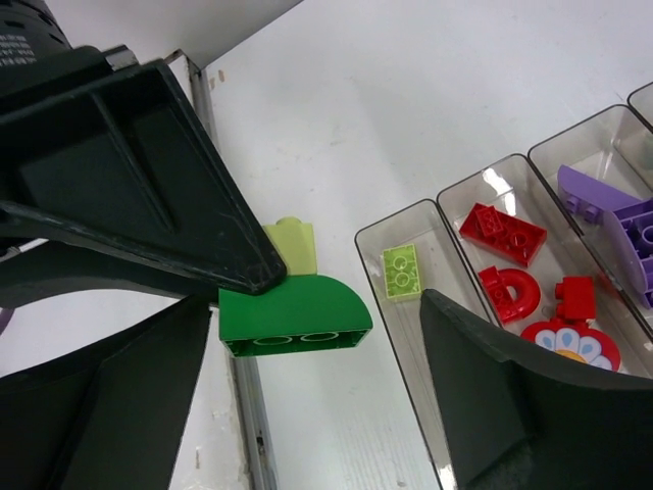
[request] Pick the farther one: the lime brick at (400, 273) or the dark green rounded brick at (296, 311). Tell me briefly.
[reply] Probably the lime brick.
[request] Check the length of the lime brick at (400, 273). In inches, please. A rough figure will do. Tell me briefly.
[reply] Probably 2 inches.
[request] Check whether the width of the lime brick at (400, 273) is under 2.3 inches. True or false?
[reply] True
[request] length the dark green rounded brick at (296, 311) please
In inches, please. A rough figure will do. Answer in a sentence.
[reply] I make the dark green rounded brick at (296, 311) about 2 inches.
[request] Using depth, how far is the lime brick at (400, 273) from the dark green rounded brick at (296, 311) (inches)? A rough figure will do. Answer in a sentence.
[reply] The distance is about 10 inches.
